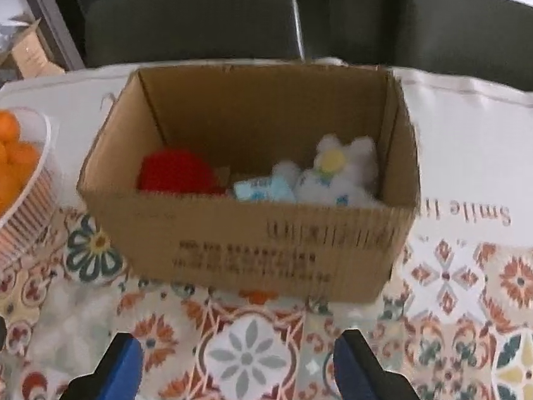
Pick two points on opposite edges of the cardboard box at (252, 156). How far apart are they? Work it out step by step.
True size ≈ 19.8 cm
Edges: (239, 289), (261, 65)
Size in the image = √((261 - 239)² + (289 - 65)²) = 225 px
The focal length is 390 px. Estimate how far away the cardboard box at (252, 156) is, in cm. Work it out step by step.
Distance from the camera = focal length · true size / size in the image = 390 · 19.8 / 225 = 34.3 cm
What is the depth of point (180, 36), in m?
0.569
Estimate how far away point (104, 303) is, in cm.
38.4
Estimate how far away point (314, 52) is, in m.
1.692
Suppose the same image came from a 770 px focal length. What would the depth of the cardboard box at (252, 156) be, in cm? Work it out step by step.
Distance from the camera = focal length · true size / size in the image = 770 · 19.8 / 225 = 67.8 cm
